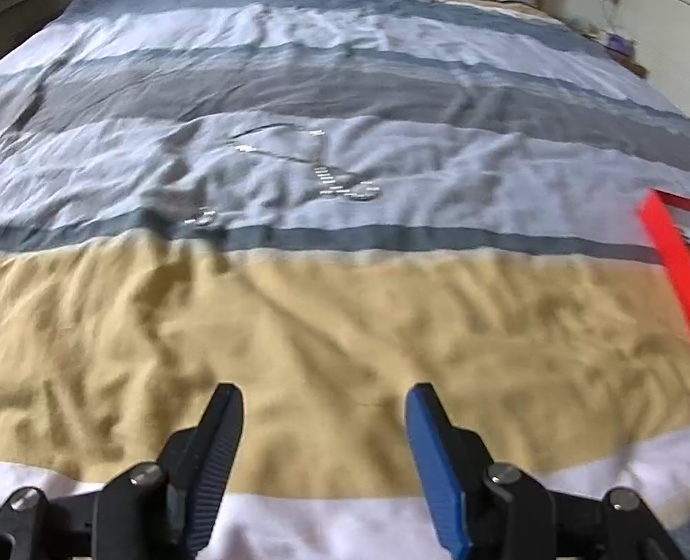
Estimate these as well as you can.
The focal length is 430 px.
### Depth estimate for the point at (93, 103), please. (in centimeters) Roughly is fine. Use a full sentence.
The distance from the camera to the point at (93, 103) is 43 cm.

### Going by depth from the camera, is the point at (505, 236) the nearer one relative to the point at (321, 293)?
No.

### So how far away from us is the point at (497, 5) in this picture? (in centimeters) Roughly is fine. Use a full sentence.
From where the picture was taken, the point at (497, 5) is about 118 cm away.

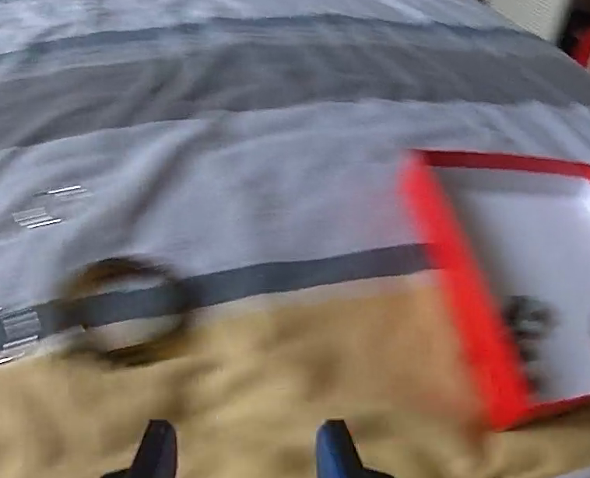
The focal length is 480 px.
### Depth estimate for the point at (13, 106), please. (in centimeters) Roughly is fine. Use a full sentence.
The distance from the camera to the point at (13, 106) is 41 cm.

### Going by depth from the camera, is the point at (111, 114) the nearer one relative to the point at (2, 232)?
No.

### So how far away from us is the point at (114, 36) in this picture? (in centimeters) Roughly is fine. Use a full sentence.
From where the picture was taken, the point at (114, 36) is about 54 cm away.

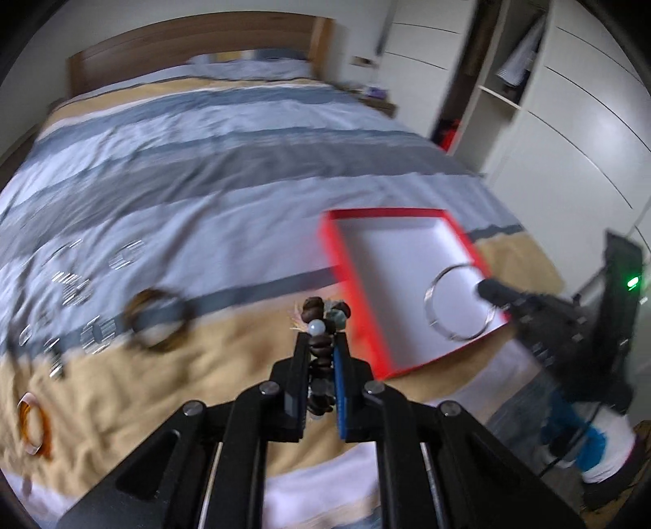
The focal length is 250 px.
### Depth estimate for the point at (247, 310), please. (in centimeters) Roughly is fine. Use a full sentence.
The distance from the camera to the point at (247, 310) is 24 cm.

### Going by depth from the camera, is the point at (374, 90) the nearer one relative to the point at (279, 174)?
No.

### So how far away from us is the point at (133, 363) in this picture? (in centimeters) Roughly is fine. Use a full sentence.
From where the picture was taken, the point at (133, 363) is about 17 cm away.

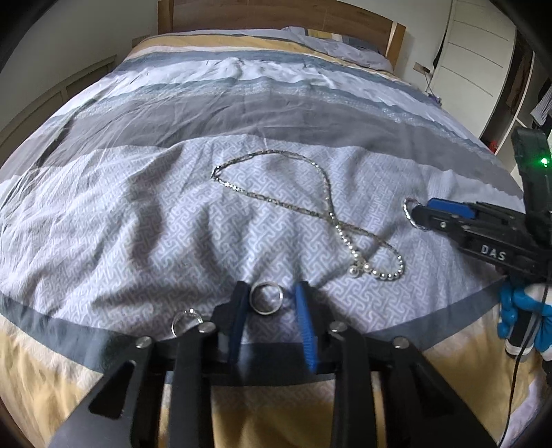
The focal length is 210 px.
### Depth estimate for the point at (362, 104), please. (in centimeters) Roughly is fine. Use a full sentence.
The distance from the camera to the point at (362, 104) is 33 cm.

### Going by depth from the camera, is the point at (169, 128) the nearer one relative to the point at (273, 276)?
No.

### So how far away from us is the point at (198, 61) in this picture? (in centimeters) Roughly is fine. Use a full sentence.
From where the picture was taken, the point at (198, 61) is about 49 cm away.

